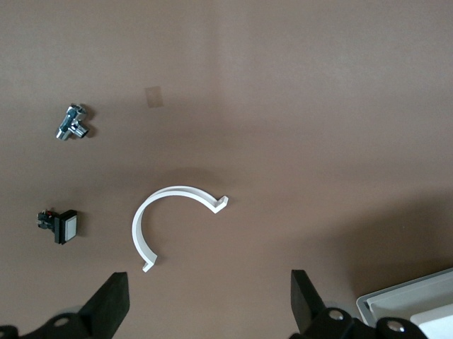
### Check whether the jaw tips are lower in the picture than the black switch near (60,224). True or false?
True

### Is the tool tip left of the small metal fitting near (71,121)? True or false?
False

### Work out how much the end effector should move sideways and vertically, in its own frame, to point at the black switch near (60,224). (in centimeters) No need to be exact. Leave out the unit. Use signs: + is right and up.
[-27, -5]

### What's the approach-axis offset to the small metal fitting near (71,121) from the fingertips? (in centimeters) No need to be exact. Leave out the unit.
25

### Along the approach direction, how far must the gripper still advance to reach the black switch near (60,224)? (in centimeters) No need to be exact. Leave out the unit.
28

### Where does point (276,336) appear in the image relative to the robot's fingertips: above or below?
Below

